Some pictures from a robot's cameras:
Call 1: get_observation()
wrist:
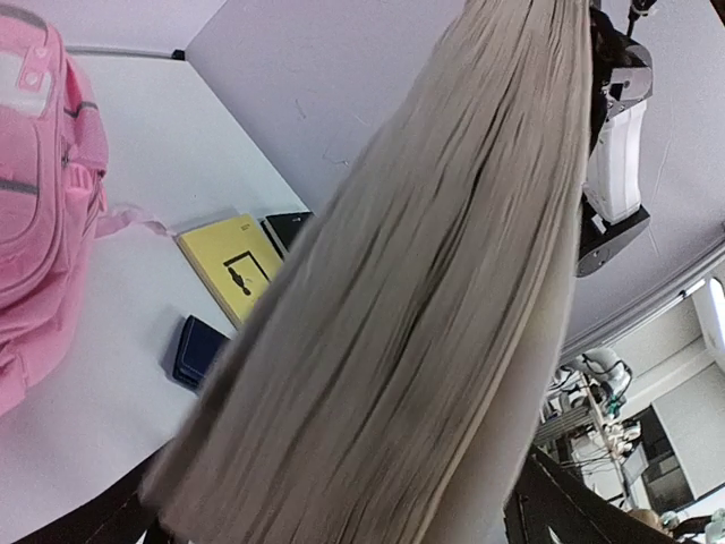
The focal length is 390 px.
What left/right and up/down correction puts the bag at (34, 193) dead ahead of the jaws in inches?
left by 9.0; up by 1.7
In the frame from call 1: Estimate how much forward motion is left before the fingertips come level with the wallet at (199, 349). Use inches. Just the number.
8.7
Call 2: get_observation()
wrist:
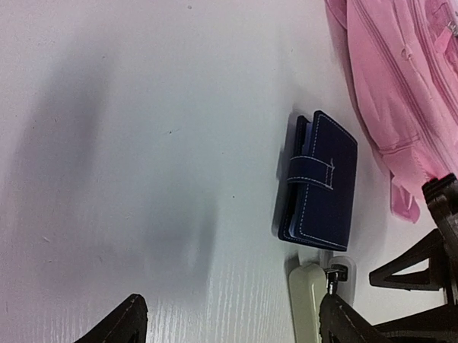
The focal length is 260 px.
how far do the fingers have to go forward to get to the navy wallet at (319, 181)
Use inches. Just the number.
4.2
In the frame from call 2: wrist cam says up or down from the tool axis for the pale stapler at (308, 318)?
down
